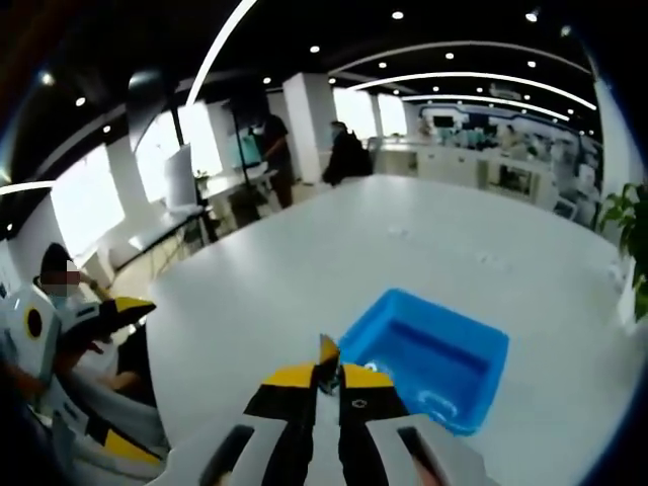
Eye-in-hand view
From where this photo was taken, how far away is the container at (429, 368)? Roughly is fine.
The estimated depth of the container at (429, 368) from the camera is 21cm.
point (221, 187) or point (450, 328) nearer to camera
Between point (221, 187) and point (450, 328), the one that comes first in depth is point (450, 328).
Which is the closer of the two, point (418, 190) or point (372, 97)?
Between point (372, 97) and point (418, 190), the nearer to the camera turns out to be point (418, 190).
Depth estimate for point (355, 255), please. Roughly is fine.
The camera sees point (355, 255) at a depth of 44cm.
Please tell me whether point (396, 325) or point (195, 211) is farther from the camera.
When point (396, 325) and point (195, 211) are compared by camera distance, the farther is point (195, 211).
